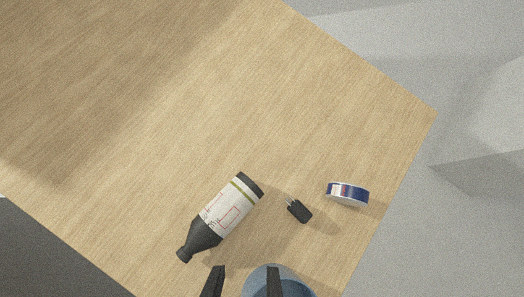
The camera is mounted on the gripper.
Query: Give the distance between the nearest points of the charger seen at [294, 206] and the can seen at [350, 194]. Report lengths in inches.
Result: 1.9 inches
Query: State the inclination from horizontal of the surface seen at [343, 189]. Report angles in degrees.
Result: 36 deg
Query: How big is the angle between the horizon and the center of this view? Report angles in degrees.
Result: 75 deg
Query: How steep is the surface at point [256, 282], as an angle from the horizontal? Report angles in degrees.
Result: 89 deg
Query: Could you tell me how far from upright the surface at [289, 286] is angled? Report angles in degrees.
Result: 90 deg
